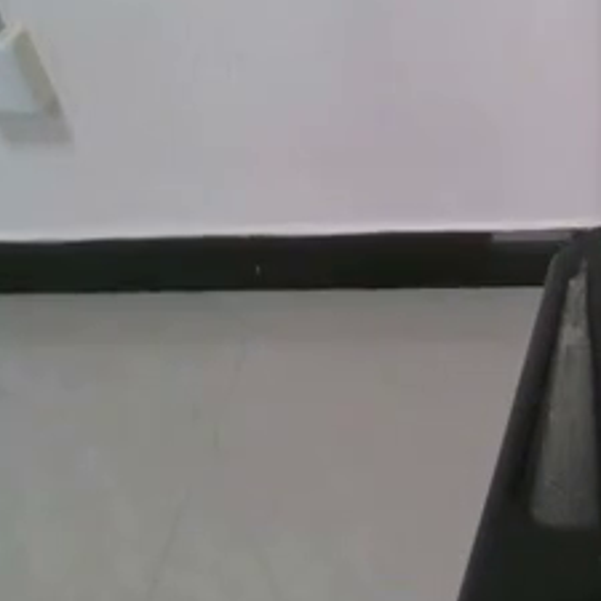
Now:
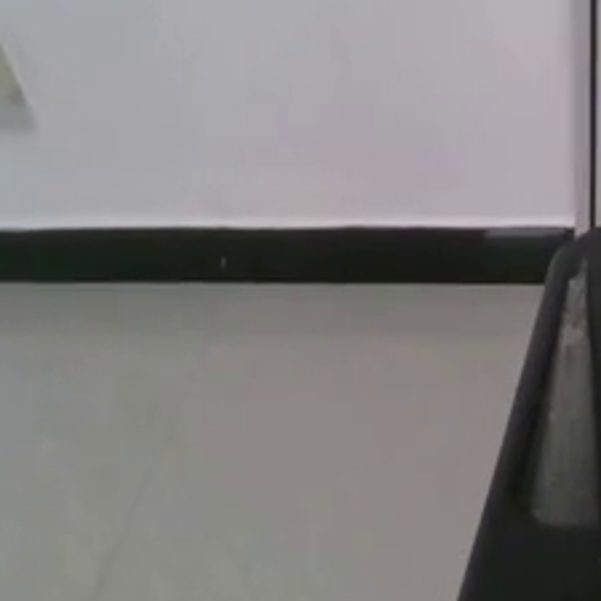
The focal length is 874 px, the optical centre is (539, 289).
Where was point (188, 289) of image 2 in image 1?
[223, 298]
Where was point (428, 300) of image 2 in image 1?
[462, 304]
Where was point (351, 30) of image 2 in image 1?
[386, 38]
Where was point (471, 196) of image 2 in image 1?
[504, 200]
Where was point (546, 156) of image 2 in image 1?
[579, 159]
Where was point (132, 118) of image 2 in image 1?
[169, 129]
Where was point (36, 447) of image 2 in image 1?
[80, 456]
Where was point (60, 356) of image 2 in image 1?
[99, 366]
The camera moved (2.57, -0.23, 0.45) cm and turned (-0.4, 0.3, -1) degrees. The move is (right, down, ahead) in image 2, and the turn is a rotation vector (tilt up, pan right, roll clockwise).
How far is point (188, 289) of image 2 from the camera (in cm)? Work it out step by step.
In image 1: (223, 298)
Lens distortion: small
Without the rotation = (223, 298) rotated by (0.4, -0.3, 1) degrees = (218, 286)
Shift in x = 218 − 188 = 30 px
Pixels from centre = 218 − 539 = -321 px
Depth = (focal length × move right − pixels from centre × move ahead) / shift = (874 × 2.57 − (-321) × 0.45) / 30 = (2246.18 − (-144.45)) / 30 = 2390.63 / 30 = 79.7 cm
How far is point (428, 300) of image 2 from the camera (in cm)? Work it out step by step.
In image 1: (462, 304)
Lens distortion: small
Without the rotation = (462, 304) rotated by (0.4, -0.3, 1) degrees = (457, 297)
Shift in x = 457 − 428 = 29 px
Pixels from centre = 457 − 539 = -82 px
Depth = (focal length × move right − pixels from centre × move ahead) / shift = (874 × 2.57 − (-82) × 0.45) / 29 = (2246.18 − (-36.9)) / 29 = 2283.08 / 29 = 78.7 cm
